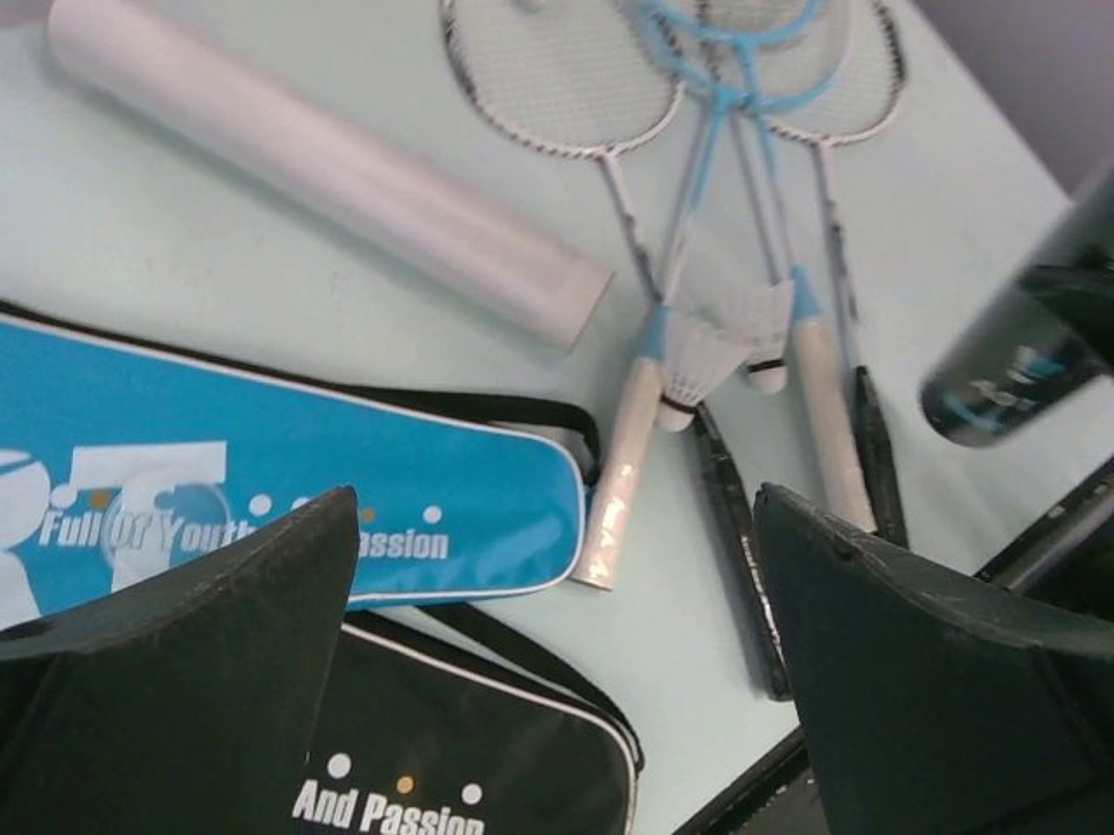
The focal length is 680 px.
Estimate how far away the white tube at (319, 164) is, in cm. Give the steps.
Actual span ≈ 5.8 cm
Opposite edges: (300, 199), (343, 121)
Span in pixels = √((343 − 300)² + (199 − 121)²) = 89 px
Depth = focal length × actual span ÷ span in pixels = 680 × 5.8 ÷ 89 = 44.3 cm
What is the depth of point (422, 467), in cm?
42.5
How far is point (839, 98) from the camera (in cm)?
60.1
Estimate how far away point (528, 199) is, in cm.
51.8
